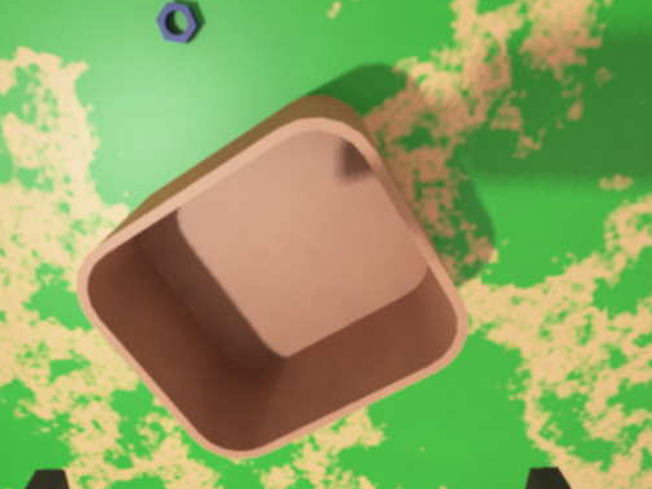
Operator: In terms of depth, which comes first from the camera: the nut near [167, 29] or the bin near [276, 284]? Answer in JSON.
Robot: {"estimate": "nut"}
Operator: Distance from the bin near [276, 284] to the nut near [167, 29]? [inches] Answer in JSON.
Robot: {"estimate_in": 5.4}
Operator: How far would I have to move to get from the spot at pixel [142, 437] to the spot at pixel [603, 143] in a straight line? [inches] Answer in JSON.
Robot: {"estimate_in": 12.4}
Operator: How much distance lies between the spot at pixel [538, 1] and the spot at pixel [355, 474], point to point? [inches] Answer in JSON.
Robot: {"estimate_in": 11.3}
